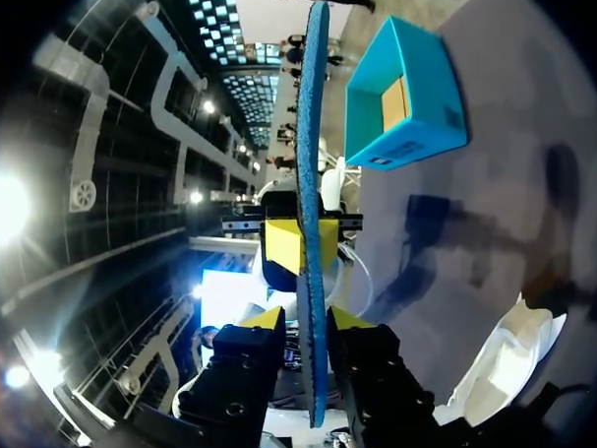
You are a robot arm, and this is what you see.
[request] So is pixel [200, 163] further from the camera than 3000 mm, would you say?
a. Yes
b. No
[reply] a. Yes
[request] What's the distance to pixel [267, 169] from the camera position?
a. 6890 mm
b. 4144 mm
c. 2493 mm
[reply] a. 6890 mm
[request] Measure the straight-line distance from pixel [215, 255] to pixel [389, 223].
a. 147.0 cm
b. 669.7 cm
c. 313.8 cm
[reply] b. 669.7 cm
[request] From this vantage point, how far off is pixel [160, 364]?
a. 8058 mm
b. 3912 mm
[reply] b. 3912 mm
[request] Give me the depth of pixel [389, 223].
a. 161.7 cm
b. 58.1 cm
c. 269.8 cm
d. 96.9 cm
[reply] b. 58.1 cm
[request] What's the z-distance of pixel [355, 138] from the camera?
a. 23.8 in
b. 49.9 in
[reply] a. 23.8 in
